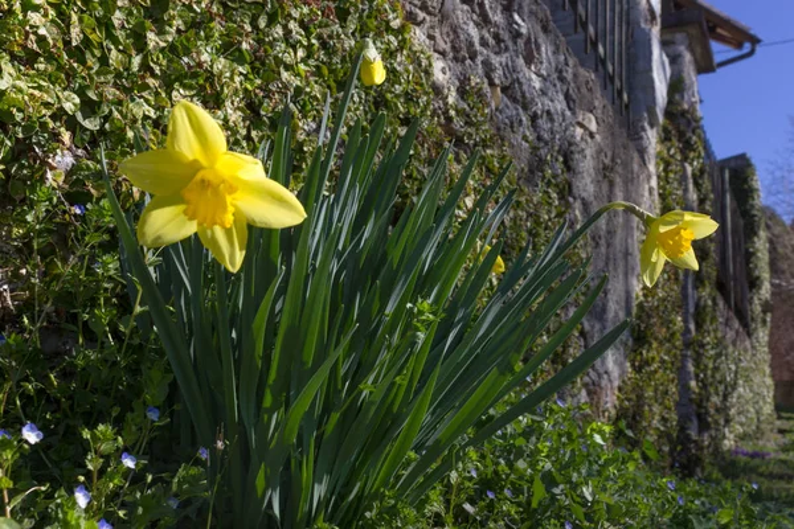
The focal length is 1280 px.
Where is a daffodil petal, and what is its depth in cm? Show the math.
Pixel: (160, 171)
Edge pixels: (119, 169), (197, 171)
Size in the image = sqrt((197 - 119)**2 + (171 - 169)**2) = 78 px
True size ~ 4.1 cm
Distance from the camera = focal length * true size / size in the image = 1280 * 4.1 / 78 = 67.3 cm
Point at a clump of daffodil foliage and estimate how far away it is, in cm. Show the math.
Pixel: (339, 316)
Edge pixels: (117, 221), (541, 400)
Size in the image = sqrt((541 - 117)**2 + (400 - 221)**2) = 460 px
True size ~ 28.8 cm
Distance from the camera = focal length * true size / size in the image = 1280 * 28.8 / 460 = 80.1 cm
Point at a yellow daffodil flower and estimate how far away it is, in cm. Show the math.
Pixel: (207, 189)
Edge pixels: (142, 152), (294, 225)
Size in the image = sqrt((294 - 142)**2 + (225 - 152)**2) = 169 px
True size ~ 8.8 cm
Distance from the camera = focal length * true size / size in the image = 1280 * 8.8 / 169 = 66.7 cm
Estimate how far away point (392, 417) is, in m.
0.803
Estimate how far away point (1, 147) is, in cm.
81.5
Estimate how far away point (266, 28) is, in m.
1.063
